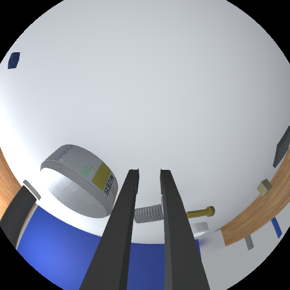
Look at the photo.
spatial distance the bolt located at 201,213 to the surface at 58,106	22 cm
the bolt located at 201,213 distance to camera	12 cm
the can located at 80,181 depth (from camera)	6 cm
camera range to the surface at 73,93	6 cm
